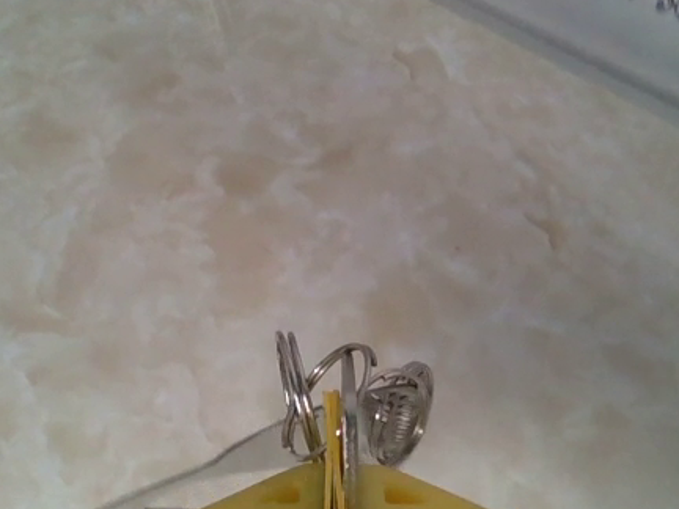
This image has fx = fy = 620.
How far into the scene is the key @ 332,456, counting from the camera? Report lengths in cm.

7.8 cm

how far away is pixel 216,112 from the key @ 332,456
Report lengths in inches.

14.3 in

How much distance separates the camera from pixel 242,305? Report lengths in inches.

12.9 in

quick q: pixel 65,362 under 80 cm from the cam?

yes

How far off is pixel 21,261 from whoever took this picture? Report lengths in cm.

35.7 cm

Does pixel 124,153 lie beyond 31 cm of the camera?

yes

